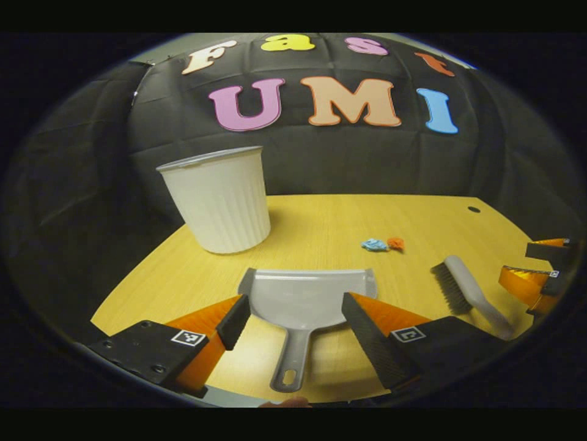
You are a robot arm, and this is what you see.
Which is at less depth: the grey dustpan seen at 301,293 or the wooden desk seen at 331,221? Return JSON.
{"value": "grey dustpan"}
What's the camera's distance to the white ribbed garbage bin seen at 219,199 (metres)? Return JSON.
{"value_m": 0.274}
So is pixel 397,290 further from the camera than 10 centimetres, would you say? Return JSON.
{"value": true}
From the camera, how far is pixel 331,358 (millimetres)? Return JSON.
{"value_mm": 153}
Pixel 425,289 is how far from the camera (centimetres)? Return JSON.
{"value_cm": 22.1}
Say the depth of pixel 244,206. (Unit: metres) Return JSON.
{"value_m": 0.306}
